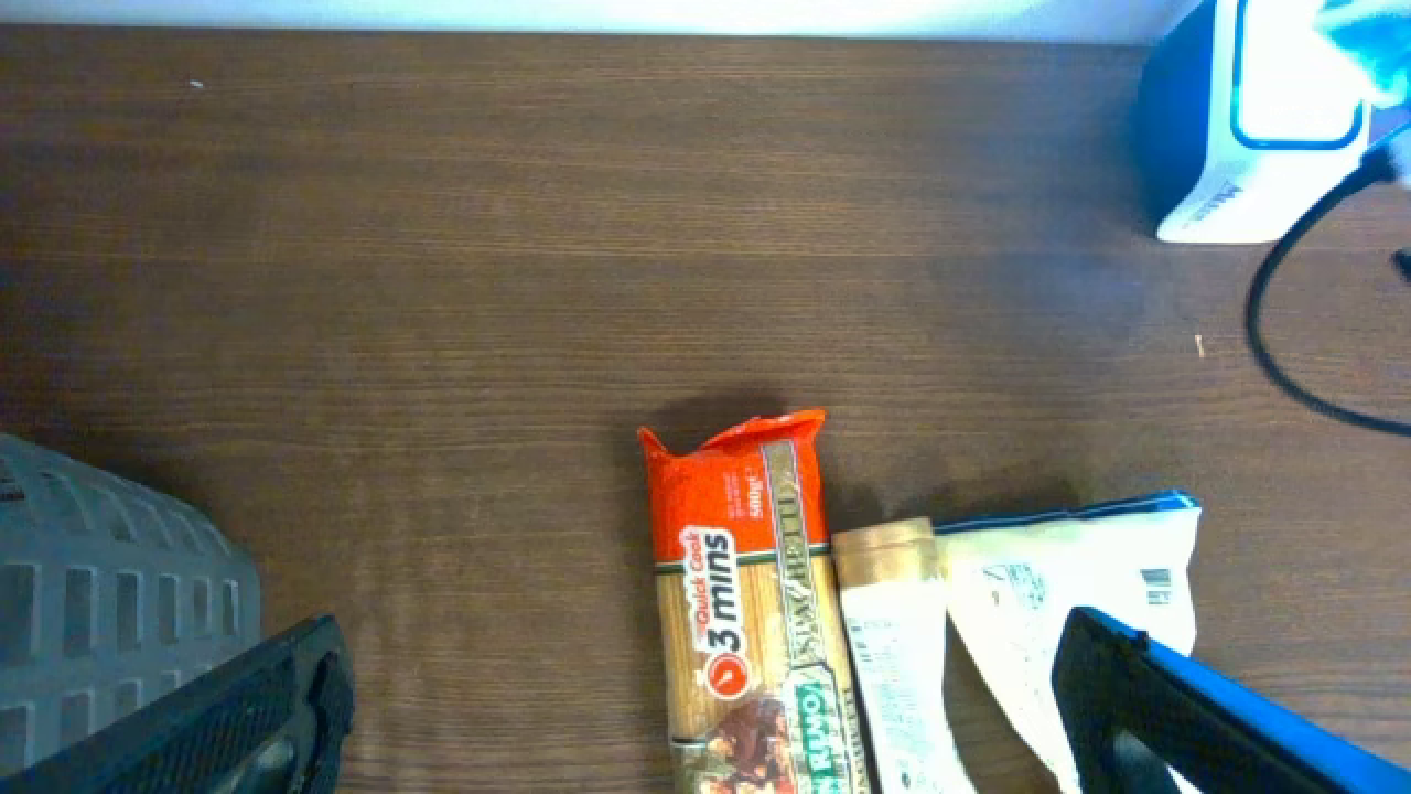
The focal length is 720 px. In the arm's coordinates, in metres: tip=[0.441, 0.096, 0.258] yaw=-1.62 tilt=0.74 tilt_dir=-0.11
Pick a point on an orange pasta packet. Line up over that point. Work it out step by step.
Orange pasta packet: pixel (761, 704)
Going straight down, the gripper lands at: (672, 616)
Error right in the picture: about 0.040 m
Error up in the picture: about -0.036 m
Picture right, in the arm's axes = (cos(yaw), sin(yaw)) = (cos(-1.62), sin(-1.62)) = (-0.049, -0.999)
Picture up, in the arm's axes = (-sin(yaw), cos(yaw)) = (0.999, -0.049)
Move = error right * picture right + error up * picture up = 0.040 * (-0.049, -0.999) + (-0.036) * (0.999, -0.049) = (-0.038, -0.038) m
Goal = tip + move = (0.441, 0.096) + (-0.038, -0.038) = (0.403, 0.058) m
Length of the move = sqrt((-0.038)^2 + (-0.038)^2) = 0.054 m
Lined up already (within 0.02 m)? 0.054 >= 0.02, so no
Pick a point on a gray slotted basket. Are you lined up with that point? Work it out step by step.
Gray slotted basket: pixel (128, 585)
Going straight down, the gripper lands at: (672, 616)
Error right in the picture: about -0.184 m
Error up in the picture: about 0.009 m
Picture right, in the arm's axes = (cos(yaw), sin(yaw)) = (cos(-1.62), sin(-1.62)) = (-0.049, -0.999)
Picture up, in the arm's axes = (-sin(yaw), cos(yaw)) = (0.999, -0.049)
Move = error right * picture right + error up * picture up = -0.184 * (-0.049, -0.999) + 0.009 * (0.999, -0.049) = (0.018, 0.183) m
Goal = tip + move = (0.441, 0.096) + (0.018, 0.183) = (0.459, 0.279) m
Length of the move = sqrt(0.018^2 + 0.183^2) = 0.184 m
Lined up (within 0.02 m)? 0.184 >= 0.02, so no
